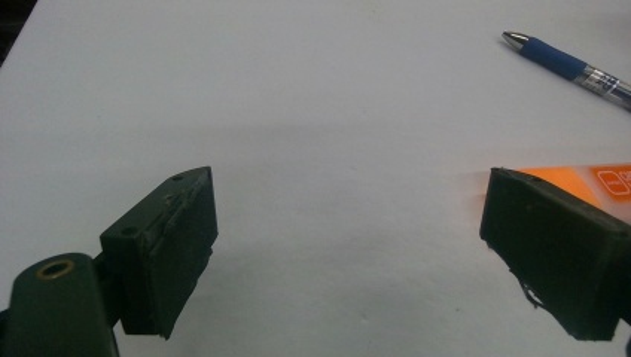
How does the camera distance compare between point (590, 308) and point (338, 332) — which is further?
point (338, 332)

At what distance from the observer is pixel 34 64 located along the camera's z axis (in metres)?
0.156

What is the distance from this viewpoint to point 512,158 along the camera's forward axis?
0.164 meters

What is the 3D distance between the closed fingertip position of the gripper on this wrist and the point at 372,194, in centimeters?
3.2

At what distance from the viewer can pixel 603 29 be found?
10.30 inches

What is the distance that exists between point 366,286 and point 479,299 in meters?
0.043

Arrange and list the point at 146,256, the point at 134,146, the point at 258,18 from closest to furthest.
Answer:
the point at 146,256 → the point at 134,146 → the point at 258,18

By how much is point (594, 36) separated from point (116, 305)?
348 mm

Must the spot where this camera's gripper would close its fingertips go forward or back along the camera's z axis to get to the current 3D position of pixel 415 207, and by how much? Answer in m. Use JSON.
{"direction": "forward", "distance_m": 0.027}

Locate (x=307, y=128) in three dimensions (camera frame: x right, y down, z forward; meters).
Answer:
(-0.004, -0.024, 0.156)

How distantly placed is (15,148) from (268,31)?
0.138 metres

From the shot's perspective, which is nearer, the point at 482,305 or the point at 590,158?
the point at 482,305

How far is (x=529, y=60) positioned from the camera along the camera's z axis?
0.719 ft

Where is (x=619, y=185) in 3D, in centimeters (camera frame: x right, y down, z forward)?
(13.2, 0.3, 13.9)

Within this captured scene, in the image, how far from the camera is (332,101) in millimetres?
169

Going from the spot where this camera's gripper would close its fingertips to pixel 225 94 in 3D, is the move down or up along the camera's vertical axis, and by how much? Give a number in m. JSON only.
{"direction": "up", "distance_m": 0.044}

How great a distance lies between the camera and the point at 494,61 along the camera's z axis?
0.697 ft

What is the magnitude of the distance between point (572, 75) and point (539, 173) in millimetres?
118

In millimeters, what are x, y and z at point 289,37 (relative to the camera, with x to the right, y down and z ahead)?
(-16, -86, 196)

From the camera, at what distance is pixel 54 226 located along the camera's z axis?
0.113 m

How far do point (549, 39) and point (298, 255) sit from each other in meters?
0.255

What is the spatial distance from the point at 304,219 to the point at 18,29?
192 millimetres

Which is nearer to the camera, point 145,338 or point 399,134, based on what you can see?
point 145,338

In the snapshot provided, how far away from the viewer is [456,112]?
0.178 meters

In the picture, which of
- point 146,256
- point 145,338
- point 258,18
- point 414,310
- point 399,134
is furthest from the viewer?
point 258,18

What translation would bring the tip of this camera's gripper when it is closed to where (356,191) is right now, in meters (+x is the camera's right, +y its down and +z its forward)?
(0.008, 0.003, 0.028)

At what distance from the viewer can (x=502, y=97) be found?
19.1 cm
